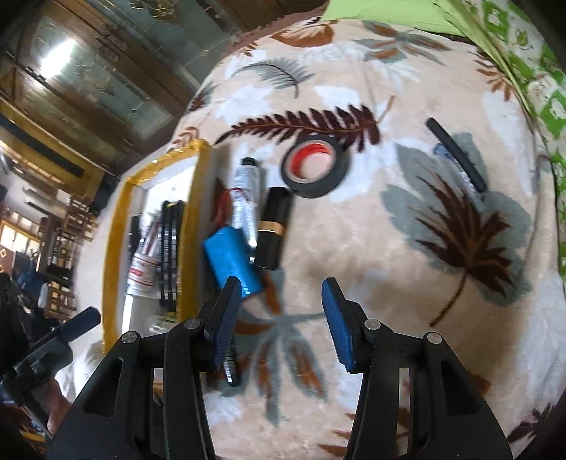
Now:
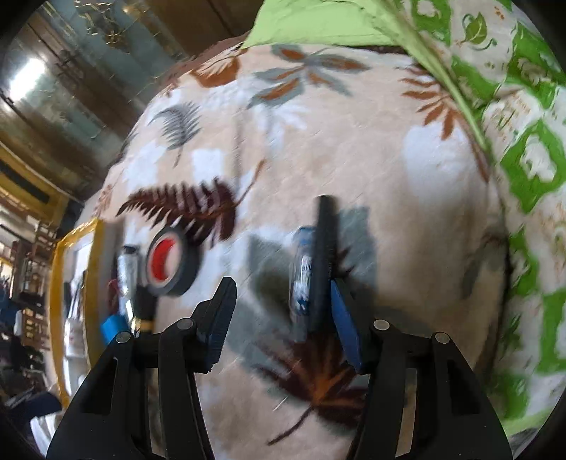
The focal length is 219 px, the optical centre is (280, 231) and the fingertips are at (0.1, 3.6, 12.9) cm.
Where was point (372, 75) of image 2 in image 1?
[453, 54]
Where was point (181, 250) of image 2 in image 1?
[332, 151]
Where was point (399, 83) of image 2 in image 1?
[472, 63]
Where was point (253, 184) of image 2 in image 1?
[388, 110]
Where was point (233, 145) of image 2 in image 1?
[363, 84]
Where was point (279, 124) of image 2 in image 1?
[396, 75]
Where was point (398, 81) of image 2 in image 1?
[472, 61]
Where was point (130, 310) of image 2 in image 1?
[252, 219]
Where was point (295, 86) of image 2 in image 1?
[397, 52]
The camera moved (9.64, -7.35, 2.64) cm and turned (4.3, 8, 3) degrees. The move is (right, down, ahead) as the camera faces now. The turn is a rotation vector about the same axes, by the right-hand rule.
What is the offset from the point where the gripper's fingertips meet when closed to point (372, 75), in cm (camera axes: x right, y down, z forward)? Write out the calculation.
In image 1: (453, 54)
Lens distortion: too large to triangulate
Estimated depth: about 14.9 cm
Right of the camera: about 8.4 cm
Down from the camera: about -14.2 cm
From the fingertips = (right, down, depth) - fingertips = (8.4, -14.2, 14.9) - (0.1, 3.6, 12.9) = (8.3, -17.8, 2.0) cm
Would the fingertips close on that exact spot? no
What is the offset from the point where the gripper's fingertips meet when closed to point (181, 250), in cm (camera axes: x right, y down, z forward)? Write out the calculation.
In image 1: (332, 151)
Lens distortion: too large to triangulate
Estimated depth: about 16.0 cm
Right of the camera: about -7.8 cm
Down from the camera: about 1.5 cm
From the fingertips = (right, down, depth) - fingertips = (-7.8, 1.5, 16.0) - (0.1, 3.6, 12.9) = (-7.9, -2.1, 3.1) cm
Would the fingertips close on that exact spot? no
